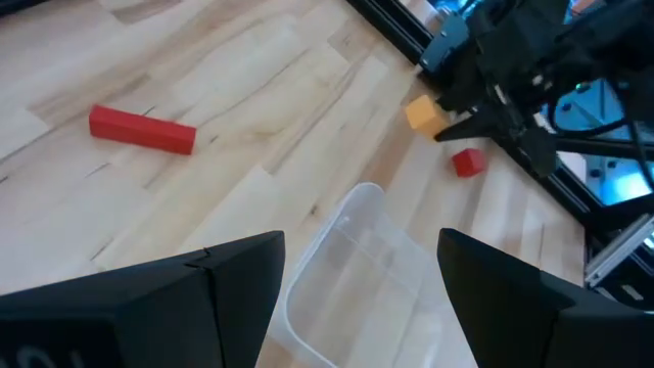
If a torch held at the camera lights two identical objects, which ends up lit more strongly, the red wedge block seen at (124,127) or the red cube seen at (468,159)? Answer: The red wedge block.
Which side of the photo is the red wedge block seen at (124,127) on, left or right? Answer: Left.
Which way does the red wedge block seen at (124,127) slide in the picture if it's pulled away from the red cube seen at (468,159), left or right? Answer: Left.
Suppose you list the objects from nearest to farthest relative to the camera. Is the red wedge block seen at (124,127) listed earlier than the red cube seen at (468,159)? Answer: Yes.
